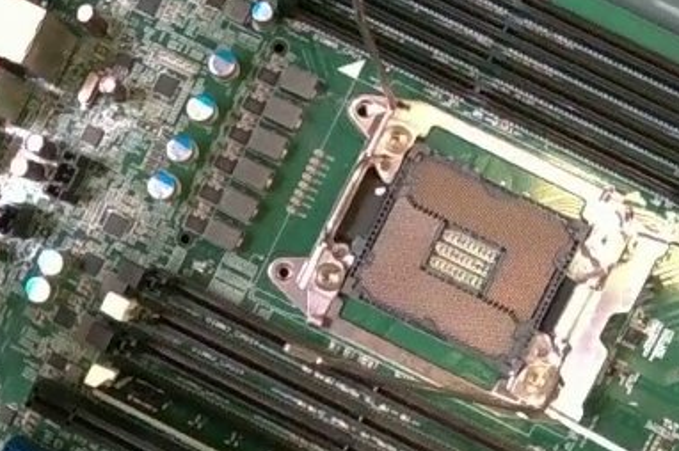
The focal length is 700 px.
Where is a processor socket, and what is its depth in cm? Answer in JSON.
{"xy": [464, 260], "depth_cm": 21.5}
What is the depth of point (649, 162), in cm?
21.3
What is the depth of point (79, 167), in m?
0.214
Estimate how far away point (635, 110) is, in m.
0.213
